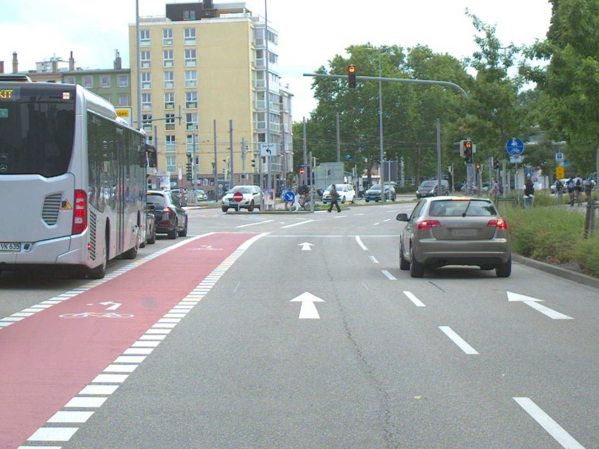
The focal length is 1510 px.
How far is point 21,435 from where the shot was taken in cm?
925

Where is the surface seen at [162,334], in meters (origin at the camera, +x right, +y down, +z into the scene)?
(-1.46, 1.16, 16.08)

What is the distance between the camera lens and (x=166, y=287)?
23794 millimetres

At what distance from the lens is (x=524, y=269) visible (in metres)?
29.1

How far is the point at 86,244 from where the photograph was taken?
22975mm

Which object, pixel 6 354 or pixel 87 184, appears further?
pixel 87 184

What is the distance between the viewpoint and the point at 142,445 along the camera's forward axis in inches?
354

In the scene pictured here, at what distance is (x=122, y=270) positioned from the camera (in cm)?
2858

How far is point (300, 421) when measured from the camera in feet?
32.8

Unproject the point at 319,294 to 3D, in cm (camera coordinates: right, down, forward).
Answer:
(29, 103, 2246)

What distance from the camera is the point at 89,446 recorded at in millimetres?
8890

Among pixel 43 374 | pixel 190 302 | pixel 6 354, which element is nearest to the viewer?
pixel 43 374

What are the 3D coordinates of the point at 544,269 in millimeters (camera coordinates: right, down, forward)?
(4679, 852, 29046)

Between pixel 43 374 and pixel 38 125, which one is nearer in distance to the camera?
pixel 43 374

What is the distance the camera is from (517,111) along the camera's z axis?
4133cm

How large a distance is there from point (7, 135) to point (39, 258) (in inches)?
75.6

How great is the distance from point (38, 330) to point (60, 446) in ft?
24.7

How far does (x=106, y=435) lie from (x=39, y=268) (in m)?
15.4

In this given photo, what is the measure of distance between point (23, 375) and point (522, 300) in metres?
10.1

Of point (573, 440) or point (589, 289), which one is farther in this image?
point (589, 289)

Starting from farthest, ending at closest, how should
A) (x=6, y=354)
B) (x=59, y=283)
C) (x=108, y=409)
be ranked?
1. (x=59, y=283)
2. (x=6, y=354)
3. (x=108, y=409)

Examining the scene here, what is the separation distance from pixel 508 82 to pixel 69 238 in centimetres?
2082

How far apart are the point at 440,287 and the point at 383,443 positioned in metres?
15.1
